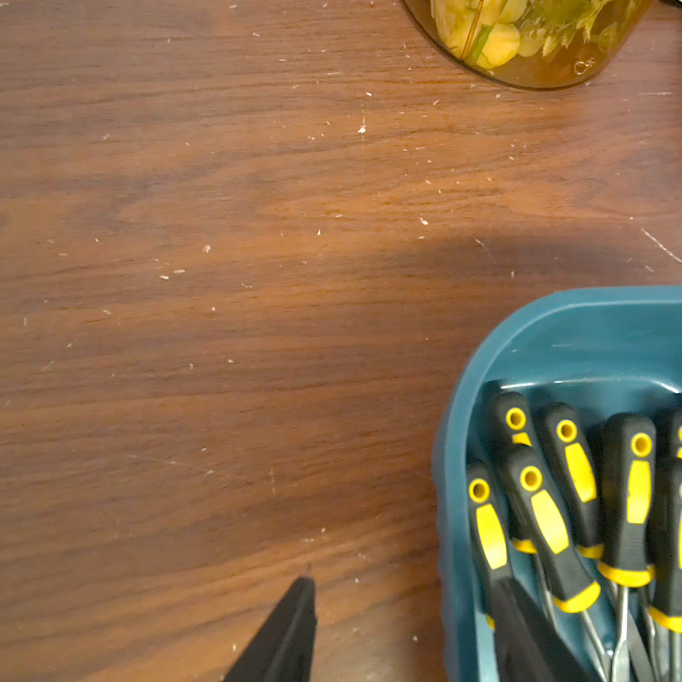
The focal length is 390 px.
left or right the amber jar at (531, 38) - Right.
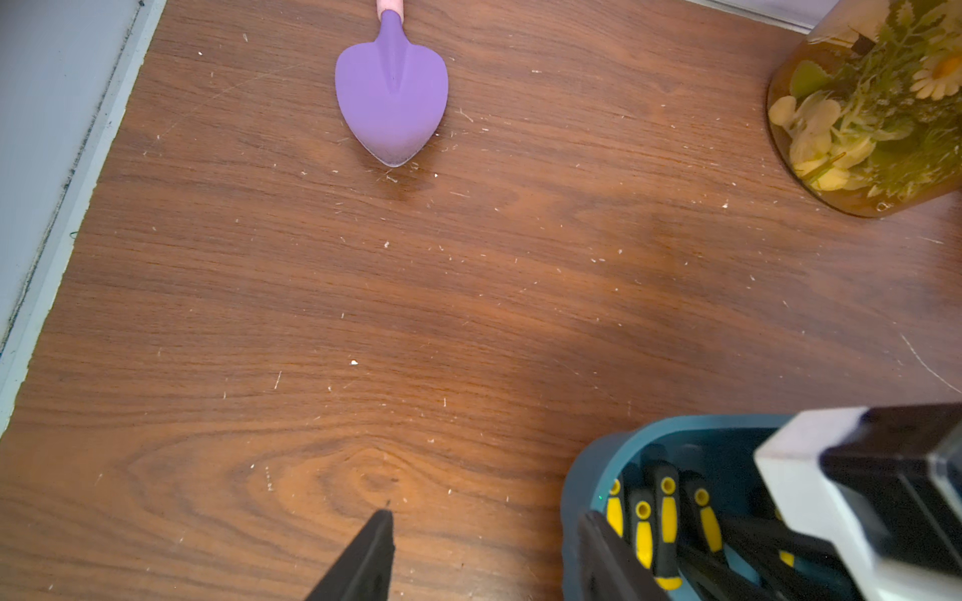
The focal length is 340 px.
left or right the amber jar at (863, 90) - Right.
